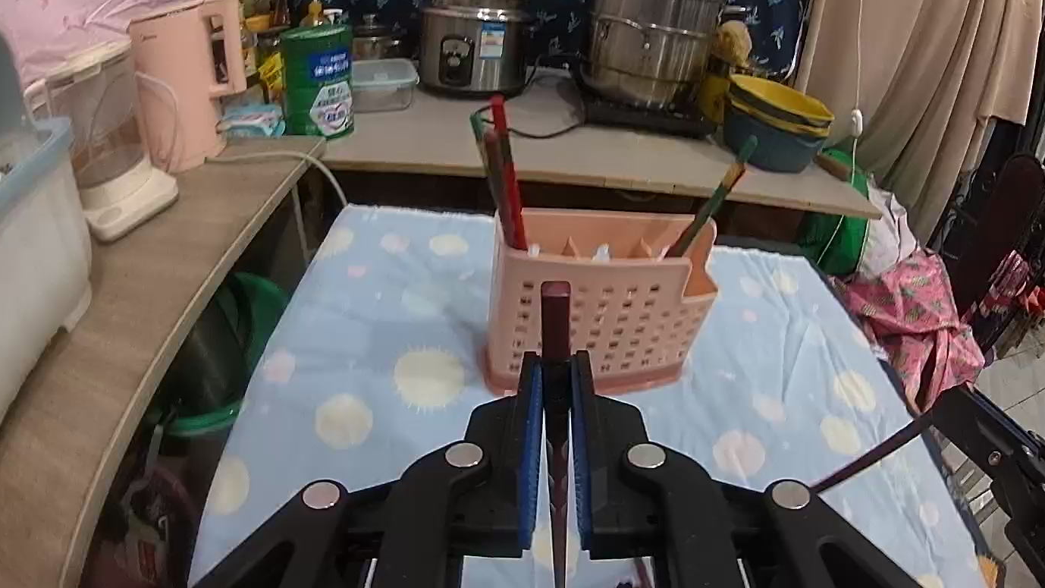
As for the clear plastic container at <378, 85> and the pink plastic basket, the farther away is the clear plastic container.
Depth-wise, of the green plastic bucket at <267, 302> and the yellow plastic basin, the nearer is the green plastic bucket.
